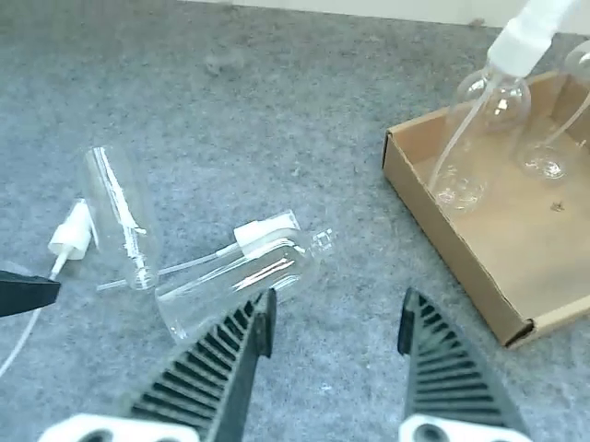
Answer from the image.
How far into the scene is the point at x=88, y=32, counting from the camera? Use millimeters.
~457 mm.
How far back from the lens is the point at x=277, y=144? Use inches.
~13.5 in.
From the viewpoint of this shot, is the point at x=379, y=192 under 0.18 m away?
No.
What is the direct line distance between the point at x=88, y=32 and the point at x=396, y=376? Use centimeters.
~47.0 cm.
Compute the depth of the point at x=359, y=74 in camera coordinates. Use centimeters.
~38.4 cm.
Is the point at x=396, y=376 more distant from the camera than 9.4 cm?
Yes.
